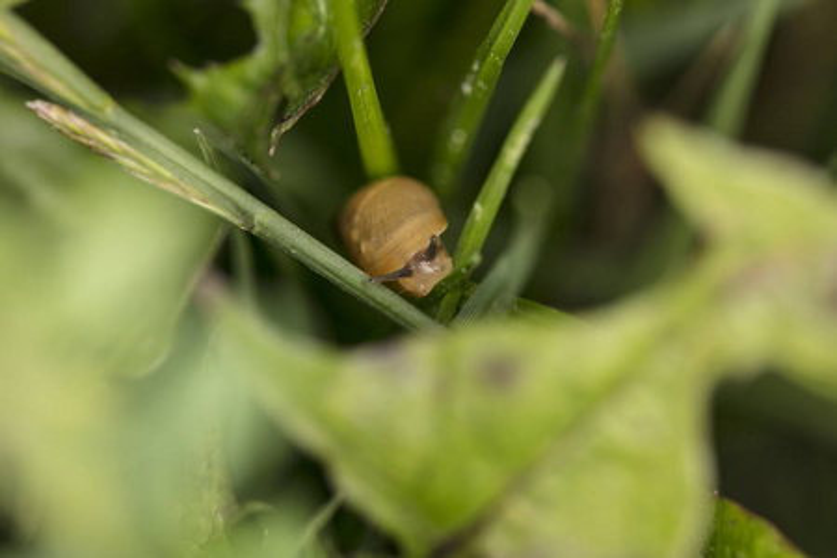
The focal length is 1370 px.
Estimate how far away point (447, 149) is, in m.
0.17
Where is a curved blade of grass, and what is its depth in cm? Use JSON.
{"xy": [499, 185], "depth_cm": 14.9}
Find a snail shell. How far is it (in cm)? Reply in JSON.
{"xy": [397, 233], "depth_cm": 16.8}
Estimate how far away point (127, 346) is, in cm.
13.8
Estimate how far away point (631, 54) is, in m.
0.20
